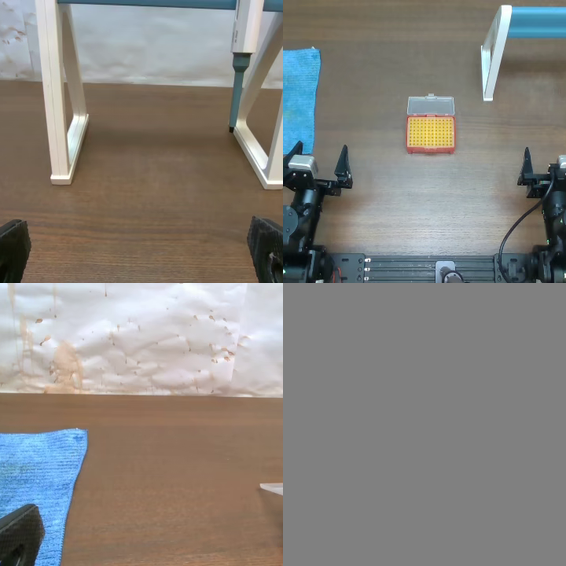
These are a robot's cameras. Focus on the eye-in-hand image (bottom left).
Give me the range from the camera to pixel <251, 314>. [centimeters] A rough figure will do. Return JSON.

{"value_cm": 55}

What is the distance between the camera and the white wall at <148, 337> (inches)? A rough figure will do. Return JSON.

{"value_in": 22}

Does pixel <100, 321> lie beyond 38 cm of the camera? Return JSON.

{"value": true}

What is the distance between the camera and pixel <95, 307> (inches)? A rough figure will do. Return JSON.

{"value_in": 21}

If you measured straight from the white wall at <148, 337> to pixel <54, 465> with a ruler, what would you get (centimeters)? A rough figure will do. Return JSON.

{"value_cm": 34}

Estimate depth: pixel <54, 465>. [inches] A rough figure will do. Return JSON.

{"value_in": 15}

